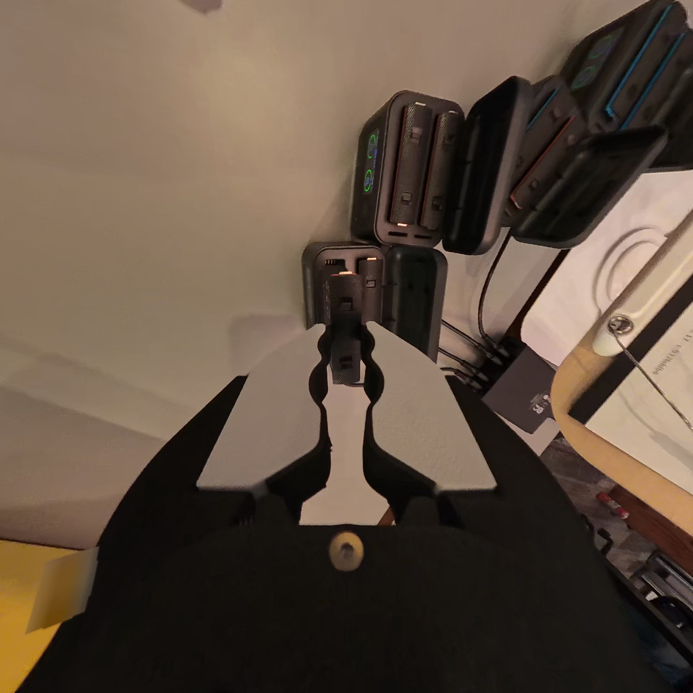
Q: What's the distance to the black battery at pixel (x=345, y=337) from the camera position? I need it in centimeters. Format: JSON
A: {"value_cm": 13.8}
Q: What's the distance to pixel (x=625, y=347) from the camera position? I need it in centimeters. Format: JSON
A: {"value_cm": 17.8}
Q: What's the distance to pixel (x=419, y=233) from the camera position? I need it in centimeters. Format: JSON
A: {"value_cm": 17.8}
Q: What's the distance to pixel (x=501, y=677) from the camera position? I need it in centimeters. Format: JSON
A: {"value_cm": 3.7}
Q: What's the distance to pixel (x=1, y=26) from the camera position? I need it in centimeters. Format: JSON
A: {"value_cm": 13.8}
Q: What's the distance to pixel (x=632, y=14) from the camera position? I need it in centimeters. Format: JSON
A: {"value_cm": 17.4}
